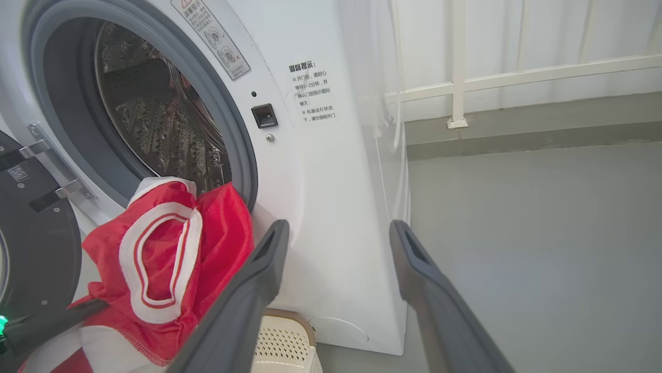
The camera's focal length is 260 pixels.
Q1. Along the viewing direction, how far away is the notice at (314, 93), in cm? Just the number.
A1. 19.4

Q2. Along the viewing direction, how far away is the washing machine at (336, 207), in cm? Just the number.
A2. 25.5

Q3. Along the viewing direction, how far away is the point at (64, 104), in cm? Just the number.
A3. 32.0

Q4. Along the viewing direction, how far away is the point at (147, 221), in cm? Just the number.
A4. 26.2

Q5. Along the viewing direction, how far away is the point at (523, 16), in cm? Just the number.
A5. 72.1

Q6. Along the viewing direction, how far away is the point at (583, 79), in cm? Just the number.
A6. 81.8

